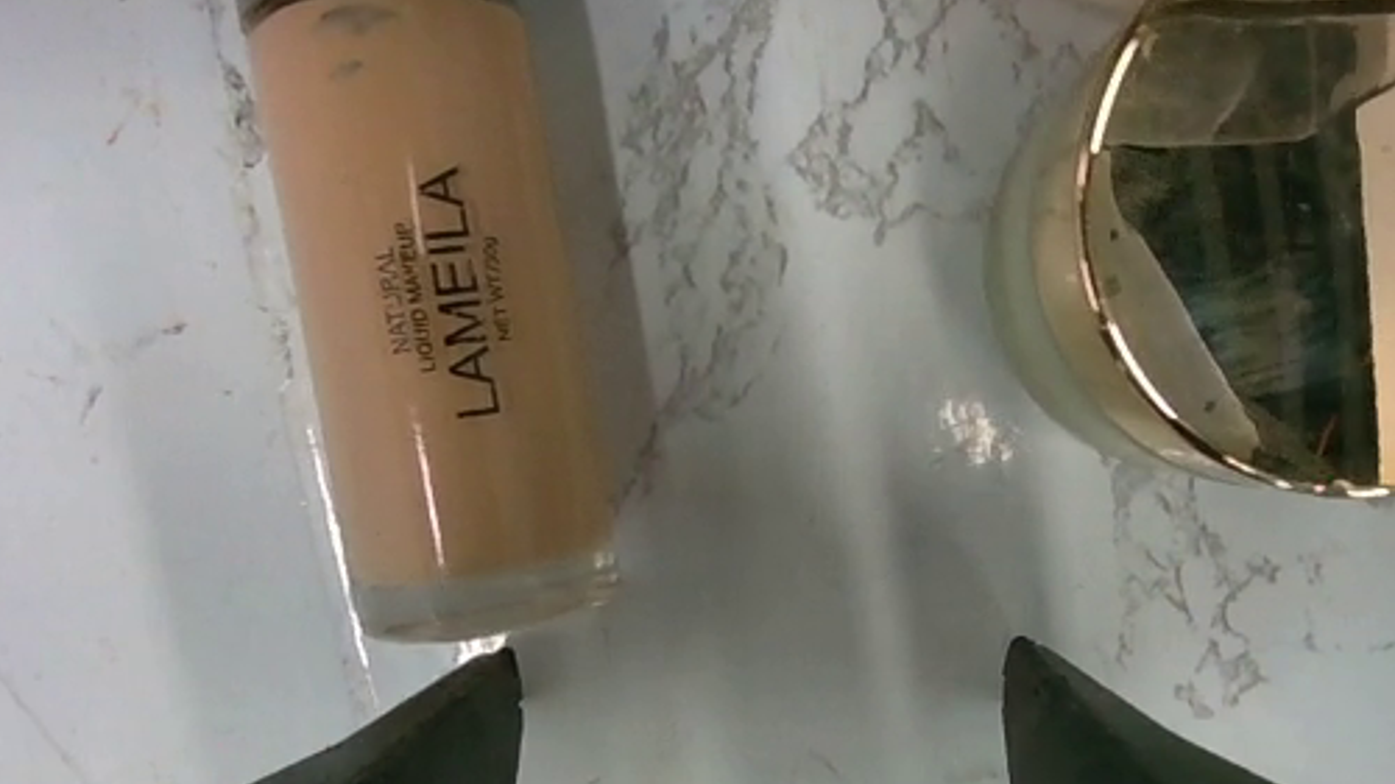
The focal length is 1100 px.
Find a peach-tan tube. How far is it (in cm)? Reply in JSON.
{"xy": [397, 82], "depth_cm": 11.5}
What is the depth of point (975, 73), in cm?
14.2
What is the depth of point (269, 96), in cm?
12.0
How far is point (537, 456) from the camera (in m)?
0.12
